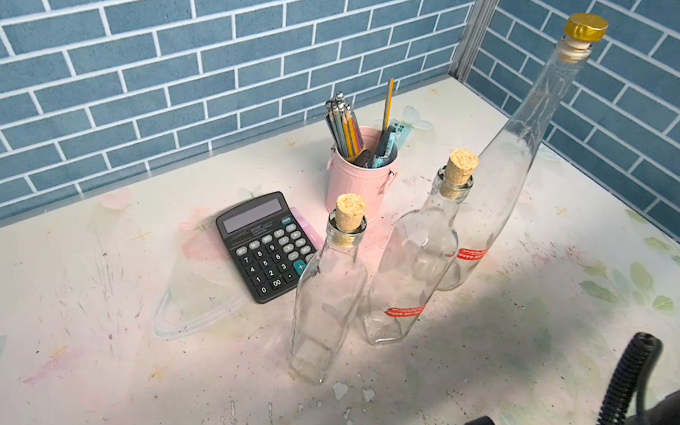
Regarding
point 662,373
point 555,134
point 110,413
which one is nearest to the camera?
point 110,413

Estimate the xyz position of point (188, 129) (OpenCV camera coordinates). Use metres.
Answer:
(-0.277, -0.138, 0.668)

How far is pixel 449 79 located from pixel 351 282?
0.746 metres

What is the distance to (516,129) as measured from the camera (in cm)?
42.9

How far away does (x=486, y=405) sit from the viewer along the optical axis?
0.495m

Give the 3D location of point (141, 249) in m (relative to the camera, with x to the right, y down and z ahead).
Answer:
(-0.308, 0.054, 0.548)

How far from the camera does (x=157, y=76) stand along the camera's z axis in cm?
57.6

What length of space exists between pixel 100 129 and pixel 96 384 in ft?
1.203

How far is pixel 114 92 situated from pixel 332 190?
0.365 metres

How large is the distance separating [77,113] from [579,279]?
0.801 metres

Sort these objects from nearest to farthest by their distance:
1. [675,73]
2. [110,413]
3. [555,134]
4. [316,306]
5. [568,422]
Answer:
[316,306] → [110,413] → [568,422] → [675,73] → [555,134]

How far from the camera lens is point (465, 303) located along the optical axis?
0.584 metres

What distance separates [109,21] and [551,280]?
73.0 cm

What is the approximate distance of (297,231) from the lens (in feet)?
1.936

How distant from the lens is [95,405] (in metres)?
0.406

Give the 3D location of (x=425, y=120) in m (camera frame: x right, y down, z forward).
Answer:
(0.171, -0.176, 0.861)

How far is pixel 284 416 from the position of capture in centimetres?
44.0

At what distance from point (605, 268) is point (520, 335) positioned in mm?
211

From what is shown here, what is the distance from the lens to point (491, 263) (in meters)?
0.643

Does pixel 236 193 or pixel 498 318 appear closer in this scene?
pixel 498 318

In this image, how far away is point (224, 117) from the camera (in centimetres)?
69.9
